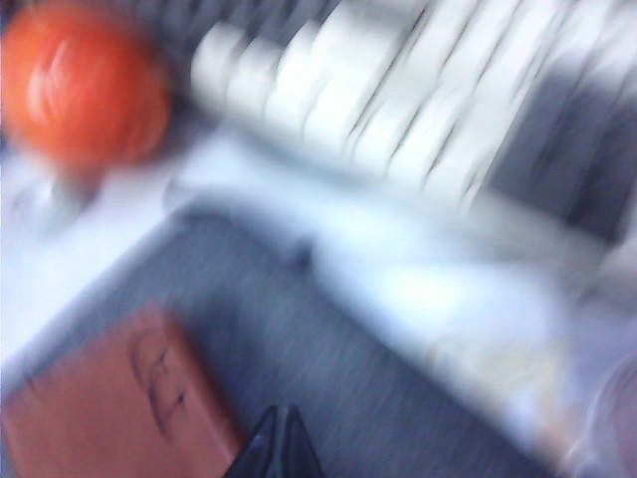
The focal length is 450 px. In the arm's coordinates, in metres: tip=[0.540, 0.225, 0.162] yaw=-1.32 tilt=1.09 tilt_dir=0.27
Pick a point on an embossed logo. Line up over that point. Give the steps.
Embossed logo: pixel (154, 396)
Spot straight below the gripper: (311, 454)
Offset right in the image ≈ -0.049 m
Offset up in the image ≈ 0.014 m
Image right, in the arm's axes = (cos(yaw), sin(yaw)) = (cos(-1.32), sin(-1.32)) = (0.248, -0.969)
Image up, in the arm's axes = (-sin(yaw), cos(yaw)) = (0.969, 0.248)
Move = offset right · image right + offset up · image up = -0.049 · (0.248, -0.969) + 0.014 · (0.969, 0.248) = (0.001, 0.051) m
New position = tip + move = (0.540, 0.225) + (0.001, 0.051) = (0.541, 0.276) m
Length of the move = √(0.001² + 0.051²) = 0.051 m
Lined up to begin with (within 0.02 m)? 0.051 ≥ 0.02, so no
